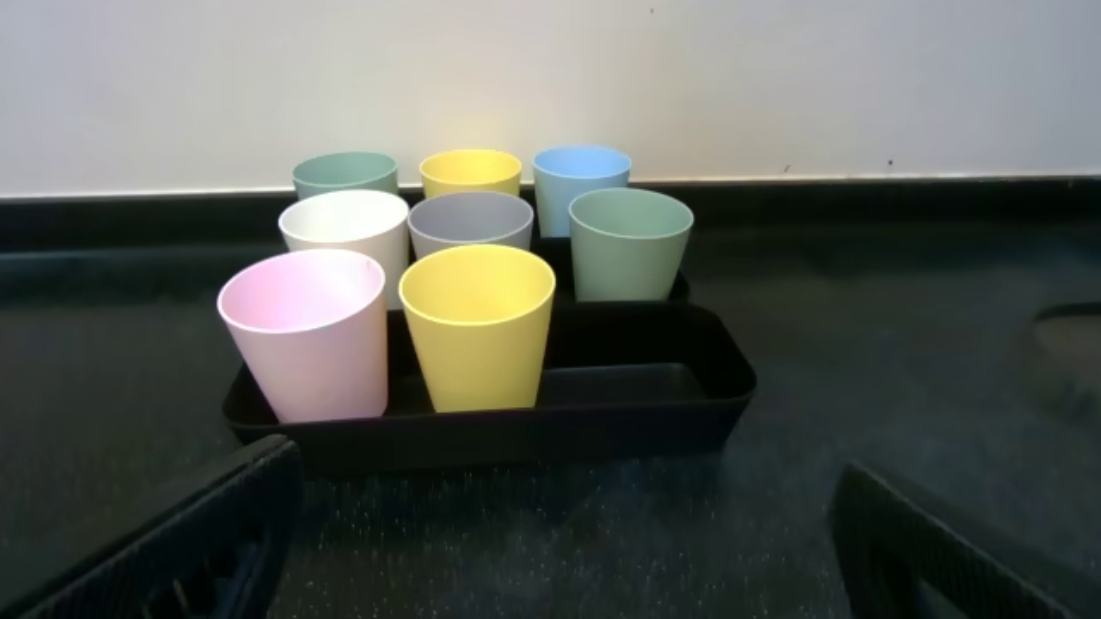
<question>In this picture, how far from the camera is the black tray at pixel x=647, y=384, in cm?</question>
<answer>33.9</answer>
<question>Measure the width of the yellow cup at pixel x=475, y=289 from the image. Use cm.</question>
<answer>6.1</answer>
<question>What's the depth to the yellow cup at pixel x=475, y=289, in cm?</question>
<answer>29.5</answer>
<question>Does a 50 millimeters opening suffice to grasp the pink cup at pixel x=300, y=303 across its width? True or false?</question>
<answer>False.</answer>
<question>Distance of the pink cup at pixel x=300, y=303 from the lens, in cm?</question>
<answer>28.9</answer>
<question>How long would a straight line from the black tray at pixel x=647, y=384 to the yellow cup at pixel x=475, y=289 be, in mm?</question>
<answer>122</answer>
